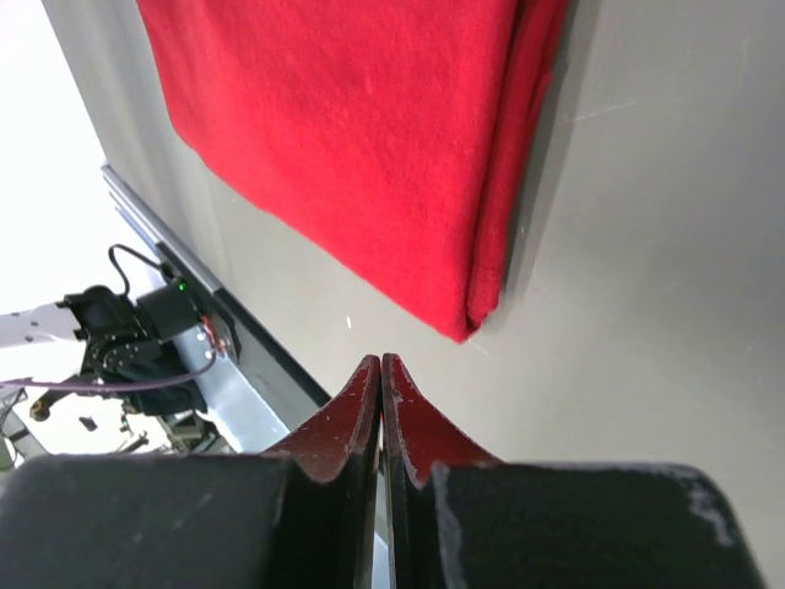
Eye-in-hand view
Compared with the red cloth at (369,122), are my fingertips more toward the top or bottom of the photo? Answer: bottom
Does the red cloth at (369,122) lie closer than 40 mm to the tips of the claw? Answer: no
